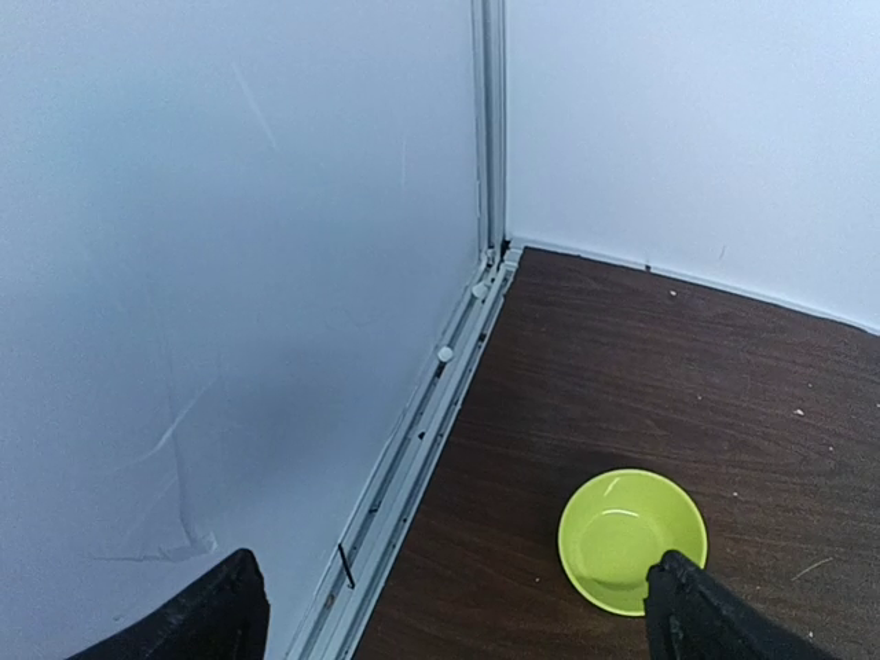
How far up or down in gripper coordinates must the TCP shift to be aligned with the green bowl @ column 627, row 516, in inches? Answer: down 7.1 inches
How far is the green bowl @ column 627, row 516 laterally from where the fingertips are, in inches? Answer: right 5.4 inches
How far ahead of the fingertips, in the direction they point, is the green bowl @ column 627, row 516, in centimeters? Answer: roughly 18.9 centimeters
